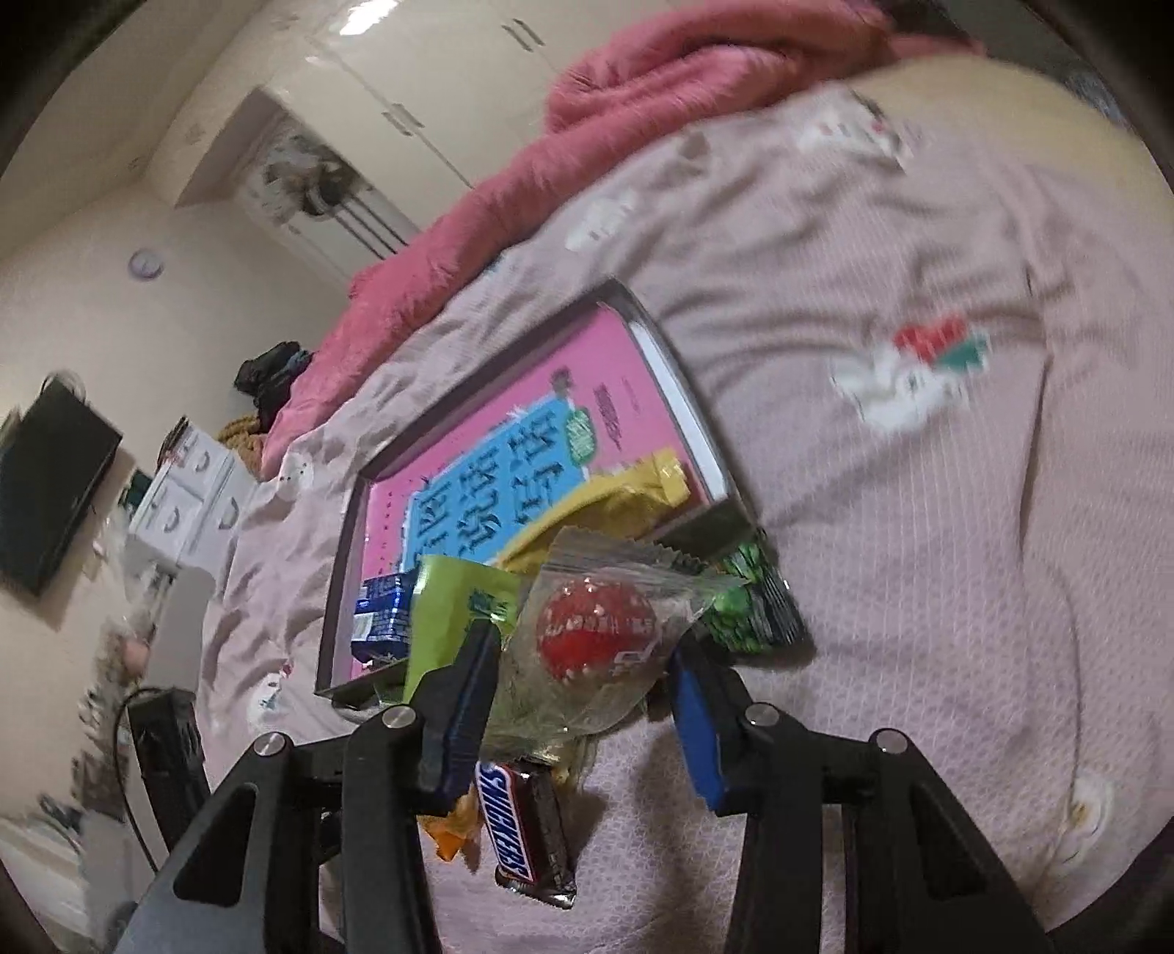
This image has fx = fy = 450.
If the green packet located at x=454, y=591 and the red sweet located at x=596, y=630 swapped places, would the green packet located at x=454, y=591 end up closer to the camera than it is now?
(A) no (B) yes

B

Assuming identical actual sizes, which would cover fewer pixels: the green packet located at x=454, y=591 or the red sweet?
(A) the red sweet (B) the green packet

B

